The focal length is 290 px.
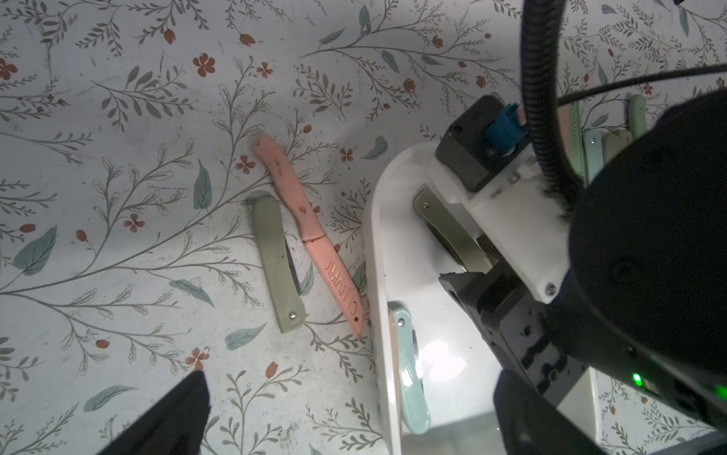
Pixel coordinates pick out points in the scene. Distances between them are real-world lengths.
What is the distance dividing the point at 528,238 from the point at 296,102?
0.20 meters

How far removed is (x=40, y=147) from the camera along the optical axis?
0.19 meters

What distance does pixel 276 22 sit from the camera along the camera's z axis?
9.45 inches

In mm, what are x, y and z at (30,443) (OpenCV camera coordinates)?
(-218, 132, 184)

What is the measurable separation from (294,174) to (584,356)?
0.21 metres

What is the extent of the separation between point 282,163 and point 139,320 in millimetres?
148

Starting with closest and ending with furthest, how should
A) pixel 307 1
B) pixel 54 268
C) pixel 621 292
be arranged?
pixel 621 292 < pixel 54 268 < pixel 307 1

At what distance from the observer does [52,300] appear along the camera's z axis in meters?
0.19

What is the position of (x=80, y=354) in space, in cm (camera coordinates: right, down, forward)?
(-19.5, 8.2, 19.4)

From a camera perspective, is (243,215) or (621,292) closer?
(621,292)

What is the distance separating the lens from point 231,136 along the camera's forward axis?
0.23m

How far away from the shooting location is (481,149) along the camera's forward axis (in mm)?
143

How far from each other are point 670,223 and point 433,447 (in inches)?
9.96

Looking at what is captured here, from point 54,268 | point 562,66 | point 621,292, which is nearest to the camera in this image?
point 621,292

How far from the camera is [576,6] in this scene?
33.5cm

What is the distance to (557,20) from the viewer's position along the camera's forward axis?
0.08 m

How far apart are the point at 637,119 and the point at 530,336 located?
1.079ft

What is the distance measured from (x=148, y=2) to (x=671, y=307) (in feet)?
1.07

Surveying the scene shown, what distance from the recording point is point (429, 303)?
0.870ft

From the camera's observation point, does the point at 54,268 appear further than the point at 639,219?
Yes

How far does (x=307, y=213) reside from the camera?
0.23m

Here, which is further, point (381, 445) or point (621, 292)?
point (381, 445)

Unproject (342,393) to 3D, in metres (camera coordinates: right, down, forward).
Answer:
(-0.018, 0.126, 0.243)
